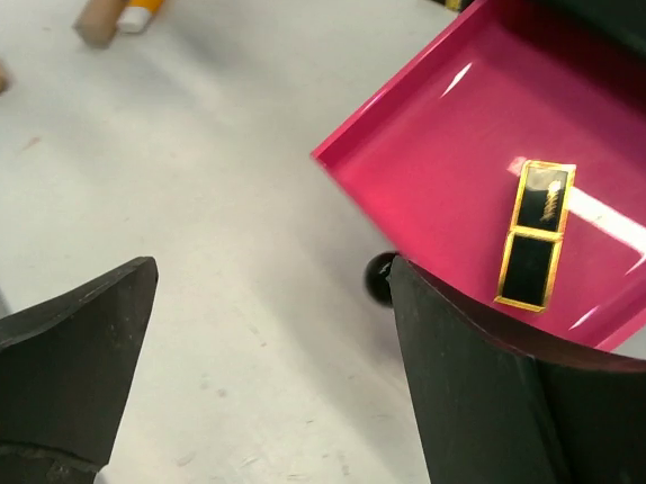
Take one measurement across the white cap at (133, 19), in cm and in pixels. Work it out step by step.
Actual span: about 3.7 cm
Opposite edges: (126, 33), (141, 7)
Apparent span = sqrt((141 - 126)^2 + (33 - 7)^2) = 30 px
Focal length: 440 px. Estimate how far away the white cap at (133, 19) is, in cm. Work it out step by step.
Depth = focal length * actual span / apparent span = 440 * 3.7 / 30 = 54.3 cm
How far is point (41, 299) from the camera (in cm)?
41.0
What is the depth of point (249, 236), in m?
0.395
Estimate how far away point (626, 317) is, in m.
0.195
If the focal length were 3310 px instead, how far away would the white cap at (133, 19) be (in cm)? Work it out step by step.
Depth = focal length * actual span / apparent span = 3310 * 3.7 / 30 = 408.2 cm
